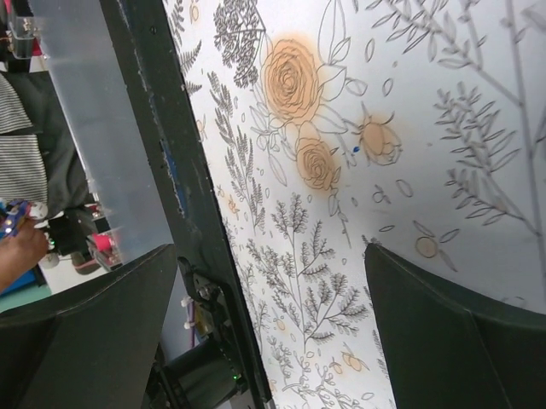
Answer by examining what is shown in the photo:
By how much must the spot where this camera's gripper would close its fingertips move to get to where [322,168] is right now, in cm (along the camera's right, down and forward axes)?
(2.5, -3.9, 1.6)

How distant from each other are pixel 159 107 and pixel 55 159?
83.2 centimetres

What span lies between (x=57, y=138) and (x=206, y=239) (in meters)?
0.874

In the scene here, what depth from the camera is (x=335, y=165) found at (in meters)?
0.158

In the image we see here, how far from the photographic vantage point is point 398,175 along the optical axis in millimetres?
134

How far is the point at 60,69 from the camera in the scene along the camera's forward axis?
0.561 metres

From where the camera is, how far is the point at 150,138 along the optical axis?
0.332m

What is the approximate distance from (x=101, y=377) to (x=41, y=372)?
25 mm

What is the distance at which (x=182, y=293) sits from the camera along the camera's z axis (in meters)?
0.428

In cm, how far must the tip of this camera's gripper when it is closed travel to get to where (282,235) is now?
6.3

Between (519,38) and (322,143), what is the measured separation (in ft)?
0.272

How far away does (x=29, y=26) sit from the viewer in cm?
62.0

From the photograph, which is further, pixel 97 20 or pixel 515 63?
pixel 97 20

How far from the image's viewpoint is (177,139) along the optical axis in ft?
0.941

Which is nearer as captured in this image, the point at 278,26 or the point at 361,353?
the point at 278,26

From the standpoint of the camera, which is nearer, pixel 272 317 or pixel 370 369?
pixel 370 369

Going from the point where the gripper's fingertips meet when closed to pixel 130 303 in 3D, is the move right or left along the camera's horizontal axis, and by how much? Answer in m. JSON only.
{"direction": "left", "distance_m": 0.042}

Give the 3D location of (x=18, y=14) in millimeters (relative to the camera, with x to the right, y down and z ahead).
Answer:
(-455, -346, 593)

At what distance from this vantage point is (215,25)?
0.194 meters

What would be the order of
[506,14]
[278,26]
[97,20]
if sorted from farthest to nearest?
[97,20] → [278,26] → [506,14]

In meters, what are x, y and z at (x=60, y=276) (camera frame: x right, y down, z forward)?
(-1.156, 0.372, 1.807)

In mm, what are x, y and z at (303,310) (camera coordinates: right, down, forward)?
(20, 68, 222)

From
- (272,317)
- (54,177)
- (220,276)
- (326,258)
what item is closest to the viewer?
(326,258)

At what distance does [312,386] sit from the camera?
0.247 metres

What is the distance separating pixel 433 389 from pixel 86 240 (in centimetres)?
99.5

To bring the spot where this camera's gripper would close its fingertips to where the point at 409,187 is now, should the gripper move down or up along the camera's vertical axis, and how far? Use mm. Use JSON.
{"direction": "up", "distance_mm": 28}

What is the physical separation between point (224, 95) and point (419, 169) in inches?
5.19
